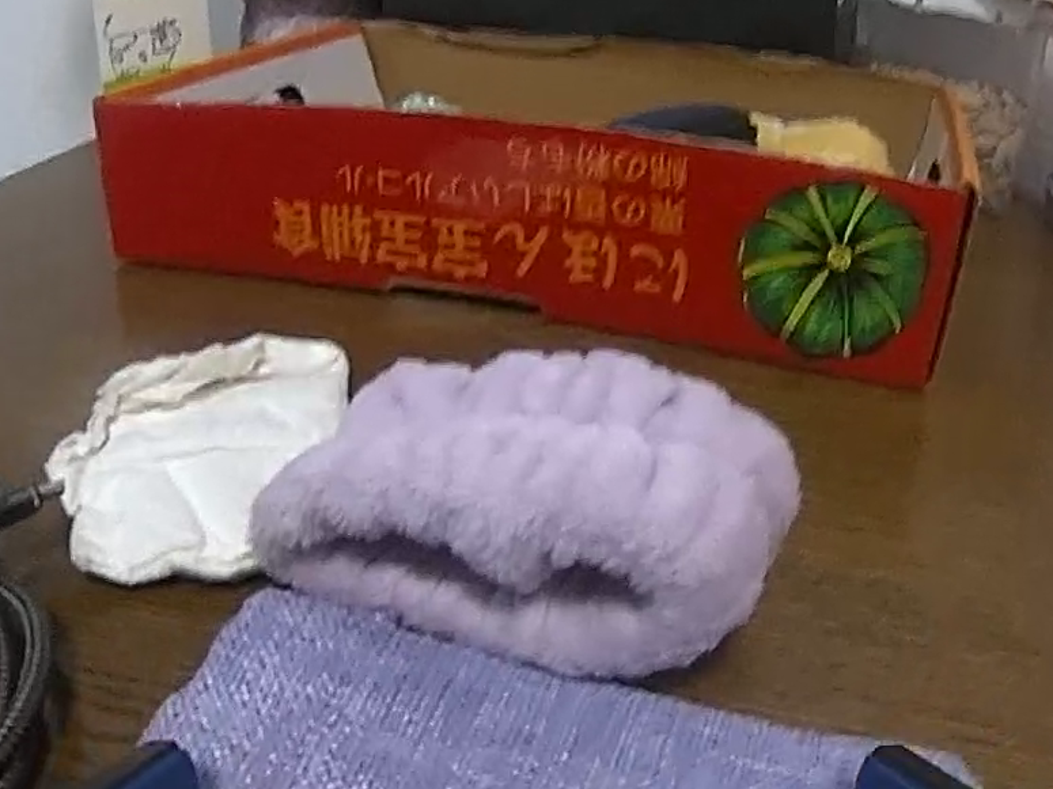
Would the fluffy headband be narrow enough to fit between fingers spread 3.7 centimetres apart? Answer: nope
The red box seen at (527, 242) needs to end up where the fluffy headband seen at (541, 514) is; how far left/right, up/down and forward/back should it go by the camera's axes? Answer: right 0.3 centimetres / down 8.9 centimetres / back 15.6 centimetres
